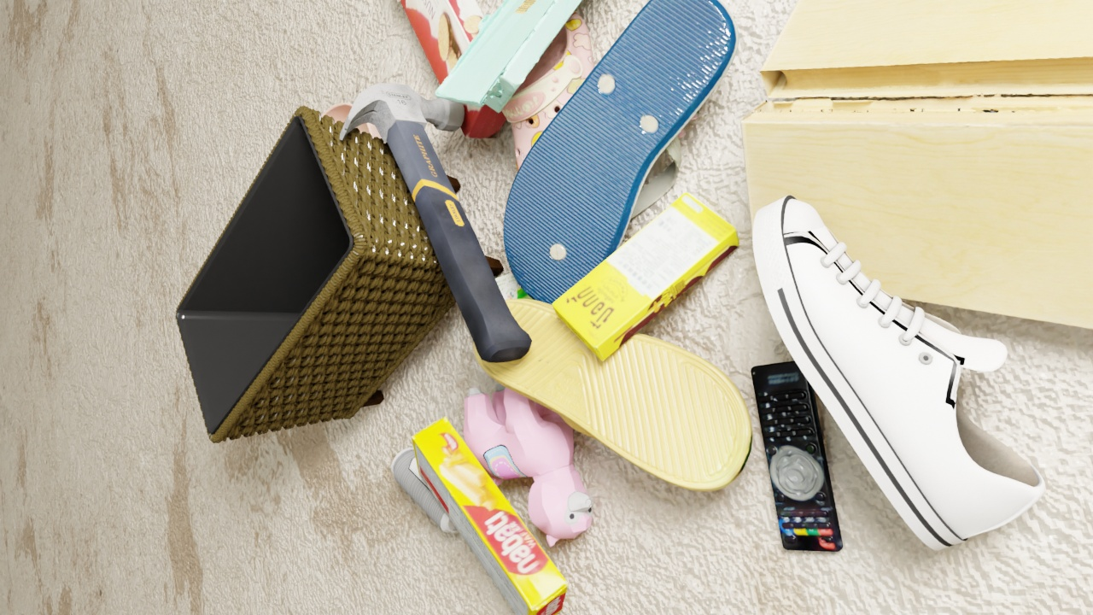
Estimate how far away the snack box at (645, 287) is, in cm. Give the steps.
Opposite edges: (577, 336), (718, 214)
Real size parallel to the image plane ≈ 15.1 cm
Size in the image = √((718 − 577)² + (336 − 214)²) = 186 px
Focal length ≈ 780 px
Distance from the camera = focal length × real size / size in the image = 780 × 15.1 / 186 = 63.3 cm
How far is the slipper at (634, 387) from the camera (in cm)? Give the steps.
Opposite edges: (505, 303), (751, 426)
Real size parallel to the image plane ≈ 23.3 cm
Size in the image = √((751 − 505)² + (426 − 303)²) = 275 px
Distance from the camera = focal length × real size / size in the image = 780 × 23.3 / 275 = 66.1 cm
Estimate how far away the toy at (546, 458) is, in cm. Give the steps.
Opposite edges: (472, 388), (588, 528)
Real size parallel to the image plane ≈ 17.1 cm
Size in the image = √((588 − 472)² + (528 − 388)²) = 182 px
Distance from the camera = focal length × real size / size in the image = 780 × 17.1 / 182 = 73.3 cm
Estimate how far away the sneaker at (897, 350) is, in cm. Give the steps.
Opposite edges: (785, 196), (1006, 525)
Real size parallel to the image plane ≈ 24.5 cm
Size in the image = √((1006 − 785)² + (525 − 196)²) = 396 px
Distance from the camera = focal length × real size / size in the image = 780 × 24.5 / 396 = 48.3 cm
